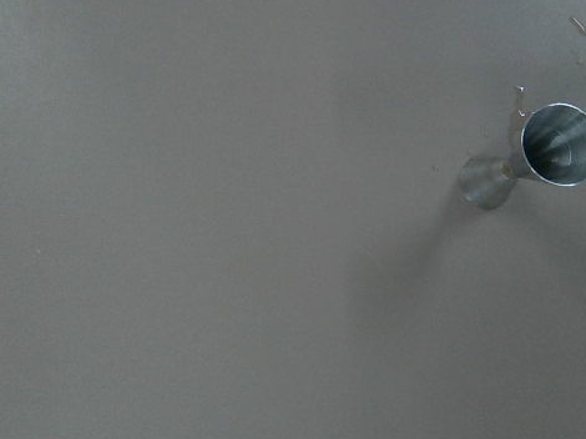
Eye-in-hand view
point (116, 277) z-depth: 42 cm
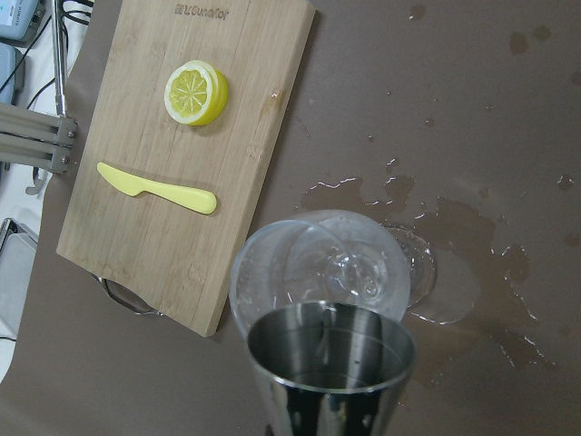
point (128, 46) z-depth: 47 cm
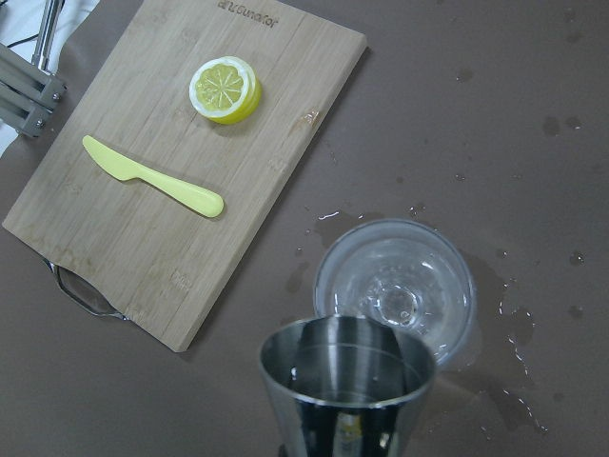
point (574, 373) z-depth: 32 cm
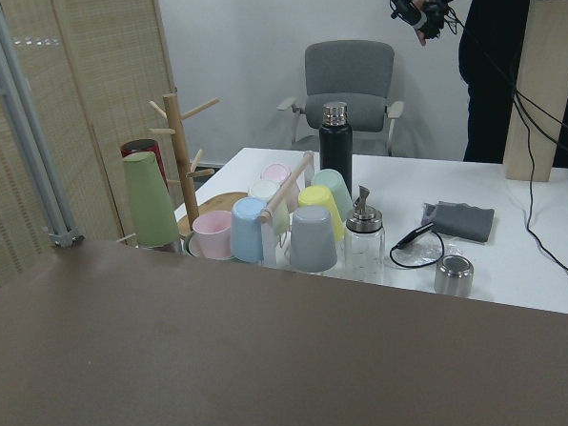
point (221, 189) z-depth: 112 cm
